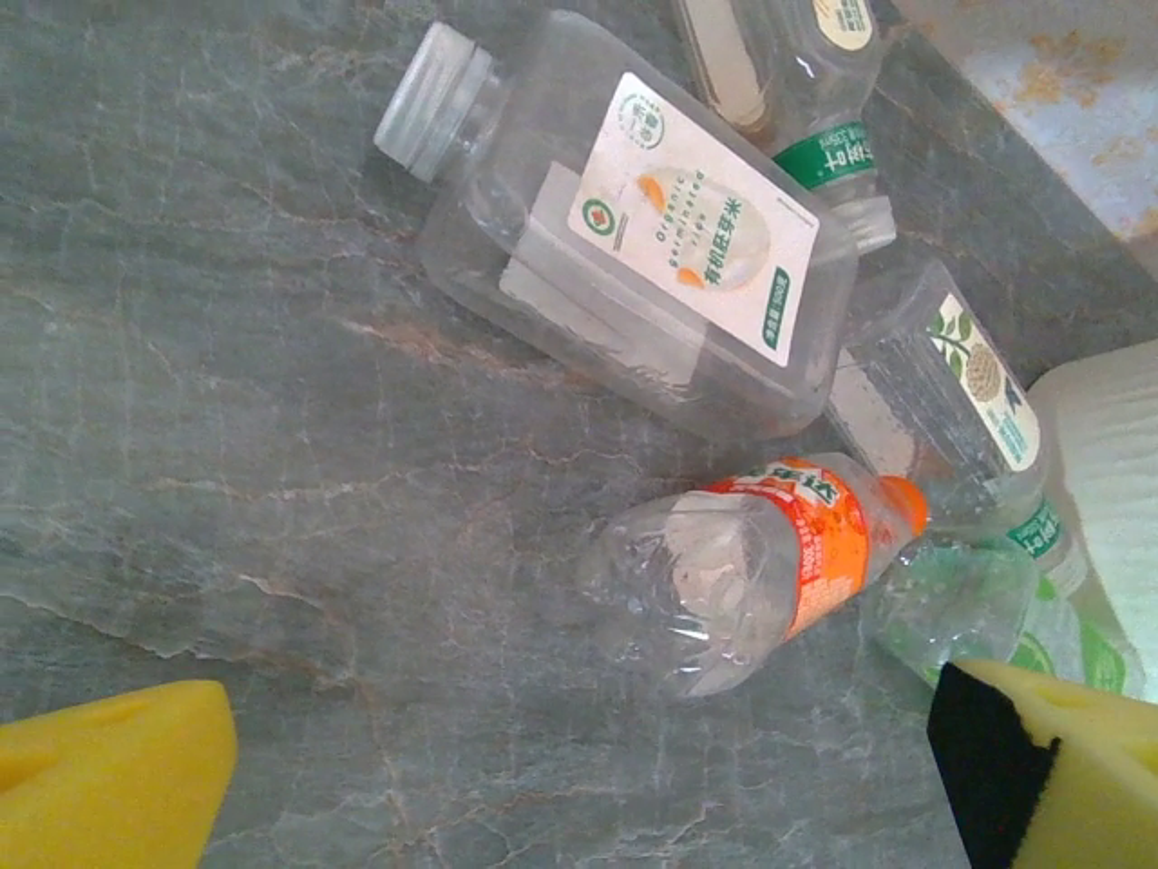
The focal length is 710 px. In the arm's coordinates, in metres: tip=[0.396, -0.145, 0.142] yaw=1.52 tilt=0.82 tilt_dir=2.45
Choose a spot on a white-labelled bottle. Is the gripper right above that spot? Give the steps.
White-labelled bottle: at (786, 67)
Going straight down, the gripper lands at: (340, 627)
Gap right in the image ≈ 0.142 m
Gap up in the image ≈ 0.199 m
Image right, in the arm's axes = (cos(yaw), sin(yaw)) = (cos(1.52), sin(1.52)) = (0.051, 0.999)
Image up, in the arm's axes = (-sin(yaw), cos(yaw)) = (-0.999, 0.051)
Move = gap right · image right + gap up · image up = 0.142 · (0.051, 0.999) + 0.199 · (-0.999, 0.051) = (-0.192, 0.152) m
Target = tip + move = (0.396, -0.145) + (-0.192, 0.152) = (0.204, 0.007) m
Length of the move = √((-0.192)² + 0.152²) = 0.245 m
Lined up (within 0.02 m)? 0.245 ≥ 0.02, so no
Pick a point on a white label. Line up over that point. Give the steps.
White label: at (670, 203)
Going straight down, the gripper lands at: (340, 627)
Gap right in the image ≈ 0.080 m
Gap up in the image ≈ 0.125 m
Image right, in the arm's axes = (cos(yaw), sin(yaw)) = (cos(1.52), sin(1.52)) = (0.051, 0.999)
Image up, in the arm's axes = (-sin(yaw), cos(yaw)) = (-0.999, 0.051)
Move = gap right · image right + gap up · image up = 0.080 · (0.051, 0.999) + 0.125 · (-0.999, 0.051) = (-0.121, 0.086) m
Target = tip + move = (0.396, -0.145) + (-0.121, 0.086) = (0.275, -0.059) m
Length of the move = √((-0.121)² + 0.086²) = 0.148 m
Lined up already (within 0.02 m)? 0.148 ≥ 0.02, so no
